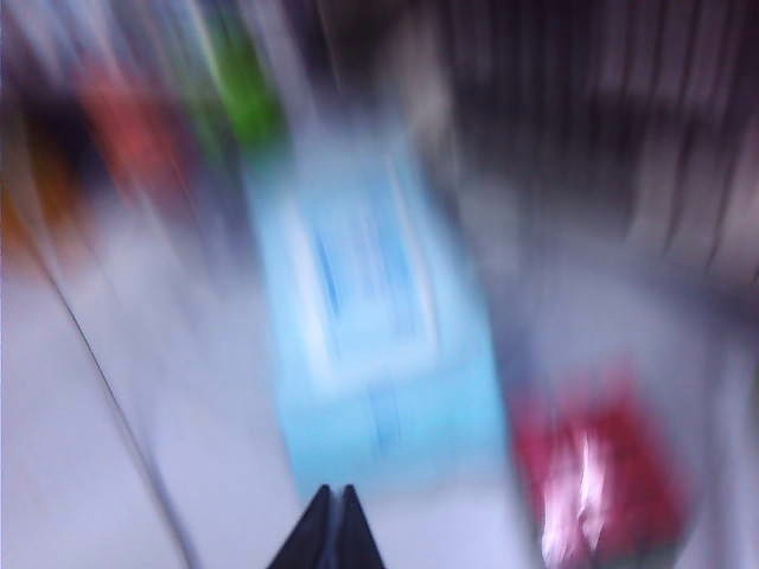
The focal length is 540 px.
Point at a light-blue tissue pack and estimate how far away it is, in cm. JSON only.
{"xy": [386, 382], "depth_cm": 29.0}
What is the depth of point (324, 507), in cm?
8.5
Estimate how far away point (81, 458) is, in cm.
35.5
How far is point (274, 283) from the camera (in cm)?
35.1
